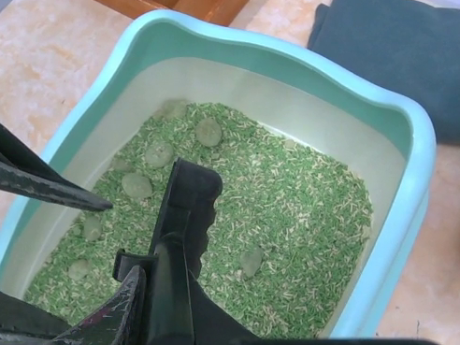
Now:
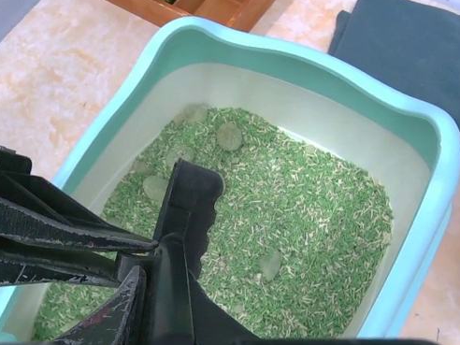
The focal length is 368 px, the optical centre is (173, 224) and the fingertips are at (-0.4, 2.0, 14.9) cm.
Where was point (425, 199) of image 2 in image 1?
[399, 192]
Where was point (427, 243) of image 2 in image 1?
[401, 237]
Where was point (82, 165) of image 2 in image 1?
[57, 163]
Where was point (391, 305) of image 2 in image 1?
[366, 299]
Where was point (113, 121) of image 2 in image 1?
[87, 116]
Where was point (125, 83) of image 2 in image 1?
[99, 77]
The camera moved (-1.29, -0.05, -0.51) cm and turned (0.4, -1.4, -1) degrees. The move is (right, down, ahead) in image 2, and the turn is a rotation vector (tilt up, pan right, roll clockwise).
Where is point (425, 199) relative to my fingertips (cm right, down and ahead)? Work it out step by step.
Match in image 1: (399, 192)
Lens distortion: small, but the parallax is too slight for a reliable depth
Estimated depth ≈ 25.6 cm
Right of the camera ≈ 17.8 cm
Down from the camera ≈ -1.8 cm
Offset = (right, down, depth) − fingertips = (17.8, -1.8, 25.6) − (-0.4, 2.0, 14.9) = (18.2, -3.8, 10.7) cm
Would the fingertips close on that exact spot? no
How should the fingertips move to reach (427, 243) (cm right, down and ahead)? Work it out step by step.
Match in image 1: (401, 237)
Lens distortion: small
Corrected for the turn = (401, 237) rotated by (-0.4, 1.4, 1) degrees = (413, 244)
Shift in x = 413 − 427 = -14 px
Pixels from centre = 413 − 173 = 240 px
Depth = (focal length × move right − pixels from centre × move ahead) / shift = (368 × (-1.29) − 240 × (-0.51)) / (-14) = (-474.72 − (-122.4)) / (-14) = -352.32 / (-14) = 25.2 cm
Right of the camera ≈ 17.7 cm
Down from the camera ≈ 1.3 cm
Offset = (right, down, depth) − fingertips = (17.7, 1.3, 25.2) − (-0.4, 2.0, 14.9) = (18.1, -0.7, 10.3) cm
Would the fingertips close on that exact spot? no
